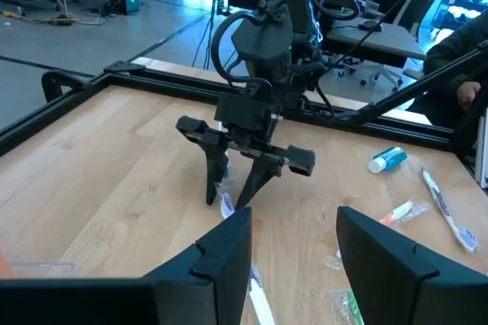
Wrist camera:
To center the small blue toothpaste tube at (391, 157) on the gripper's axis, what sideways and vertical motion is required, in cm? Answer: 20.3cm right, 10.3cm down
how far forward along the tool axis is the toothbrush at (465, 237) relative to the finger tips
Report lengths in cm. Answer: ~23.0cm
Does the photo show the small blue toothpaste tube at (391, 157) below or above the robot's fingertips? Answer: above
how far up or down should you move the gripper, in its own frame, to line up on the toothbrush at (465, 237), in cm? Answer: 16.4cm down
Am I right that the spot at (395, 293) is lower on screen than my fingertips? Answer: yes
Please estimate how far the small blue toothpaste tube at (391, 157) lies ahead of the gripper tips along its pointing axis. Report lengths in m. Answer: ~0.379m
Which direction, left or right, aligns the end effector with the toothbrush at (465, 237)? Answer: right
